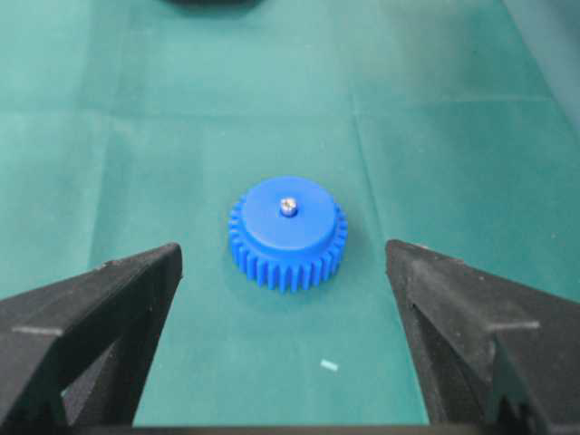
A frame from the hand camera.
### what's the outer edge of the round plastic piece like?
ridged with teeth

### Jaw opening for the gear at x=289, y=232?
0.09m.

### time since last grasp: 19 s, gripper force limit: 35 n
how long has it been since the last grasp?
19 s

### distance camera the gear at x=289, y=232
0.42m.

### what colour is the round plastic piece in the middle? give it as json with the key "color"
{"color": "blue"}

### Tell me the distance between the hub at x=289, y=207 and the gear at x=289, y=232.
0.02m.

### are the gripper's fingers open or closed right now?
the gripper's fingers are open.

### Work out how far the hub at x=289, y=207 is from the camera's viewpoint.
0.43m.

